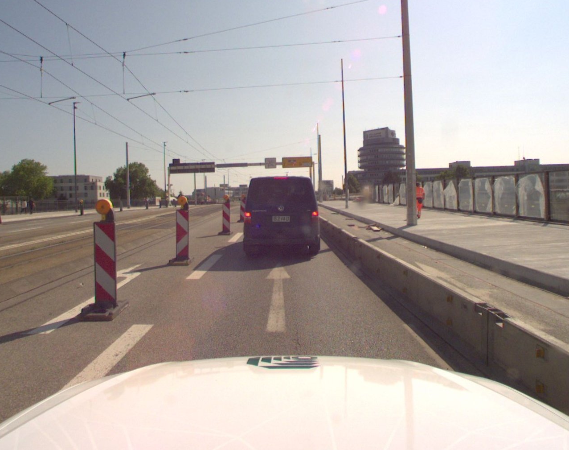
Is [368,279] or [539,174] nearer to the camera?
[368,279]

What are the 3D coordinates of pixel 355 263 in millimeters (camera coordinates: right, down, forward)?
(1497, 789, 9353)

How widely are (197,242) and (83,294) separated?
7.03 meters

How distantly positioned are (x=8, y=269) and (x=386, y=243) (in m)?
9.69

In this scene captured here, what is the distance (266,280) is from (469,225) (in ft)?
35.6

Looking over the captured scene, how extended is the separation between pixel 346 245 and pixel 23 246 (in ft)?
29.3

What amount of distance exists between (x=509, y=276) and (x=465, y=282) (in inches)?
55.0

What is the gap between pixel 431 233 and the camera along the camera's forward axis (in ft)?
45.4

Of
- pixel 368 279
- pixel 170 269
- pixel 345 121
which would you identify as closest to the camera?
pixel 368 279

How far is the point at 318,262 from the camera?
973 cm

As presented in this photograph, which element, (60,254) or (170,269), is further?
(60,254)

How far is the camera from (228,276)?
8.07 m

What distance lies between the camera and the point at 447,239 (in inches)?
484

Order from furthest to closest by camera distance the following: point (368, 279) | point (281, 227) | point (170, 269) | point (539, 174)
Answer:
1. point (539, 174)
2. point (281, 227)
3. point (170, 269)
4. point (368, 279)

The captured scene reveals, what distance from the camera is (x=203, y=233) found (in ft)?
55.6

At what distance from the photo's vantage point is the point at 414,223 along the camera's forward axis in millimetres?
17193

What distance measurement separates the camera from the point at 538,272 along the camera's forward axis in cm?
762

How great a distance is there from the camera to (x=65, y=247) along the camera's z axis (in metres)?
11.7

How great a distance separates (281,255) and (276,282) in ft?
9.94

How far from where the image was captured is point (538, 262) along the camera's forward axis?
8.21 meters

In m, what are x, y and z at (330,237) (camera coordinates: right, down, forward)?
(1.49, 0.40, 14.33)

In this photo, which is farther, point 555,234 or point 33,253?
point 555,234

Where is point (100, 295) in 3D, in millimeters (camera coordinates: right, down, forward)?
(-2461, 908, 5777)
